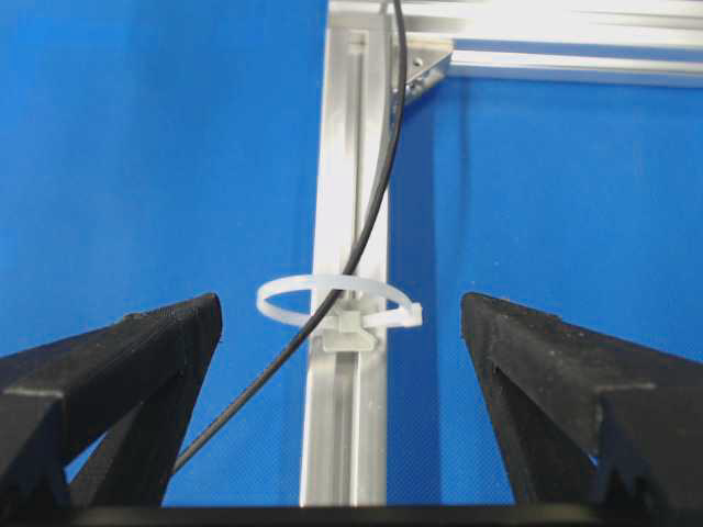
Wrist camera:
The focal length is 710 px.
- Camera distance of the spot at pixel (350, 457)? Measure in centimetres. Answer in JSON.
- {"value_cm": 25.2}
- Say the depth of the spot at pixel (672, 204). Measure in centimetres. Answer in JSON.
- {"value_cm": 32.3}
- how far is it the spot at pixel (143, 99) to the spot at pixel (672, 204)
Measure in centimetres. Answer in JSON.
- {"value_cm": 25.1}
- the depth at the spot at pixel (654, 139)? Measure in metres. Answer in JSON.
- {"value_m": 0.337}
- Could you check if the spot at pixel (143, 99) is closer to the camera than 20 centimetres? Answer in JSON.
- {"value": false}
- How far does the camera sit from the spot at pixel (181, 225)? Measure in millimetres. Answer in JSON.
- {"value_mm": 314}
